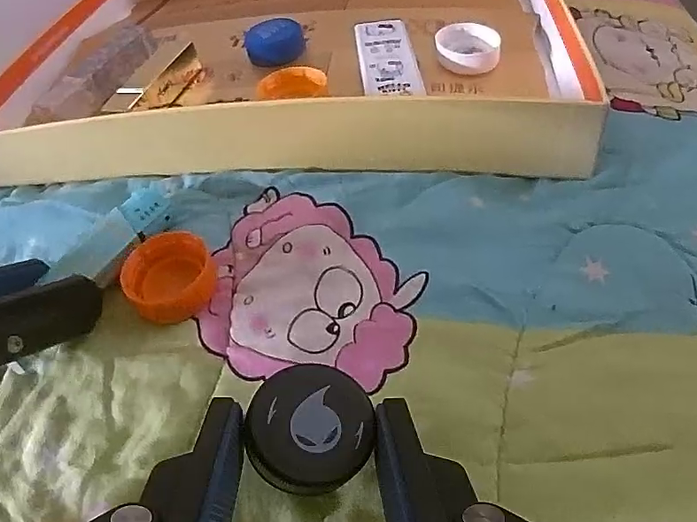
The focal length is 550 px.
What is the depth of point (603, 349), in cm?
13.7
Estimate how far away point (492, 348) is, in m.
0.144
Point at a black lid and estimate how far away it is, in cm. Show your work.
Position in the image: (310, 426)
Endpoints: (309, 364), (309, 495)
Span in the image = 495 − 364 = 131 px
Real span ≈ 2.9 cm
Depth = focal length × real span / span in the image = 550 × 2.9 / 131 = 12.2 cm
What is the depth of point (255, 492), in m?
0.129
